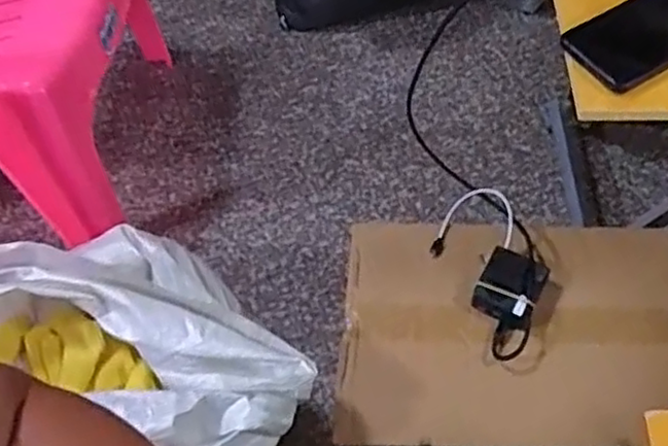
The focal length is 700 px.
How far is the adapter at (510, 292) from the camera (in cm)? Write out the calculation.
Opposite edges: (526, 254), (493, 319)
Real size ≈ 8.7 cm
Size in the image = √((526 - 493)² + (319 - 254)²) = 73 px
Depth = focal length · real size / size in the image = 700 · 8.7 / 73 = 83.4 cm
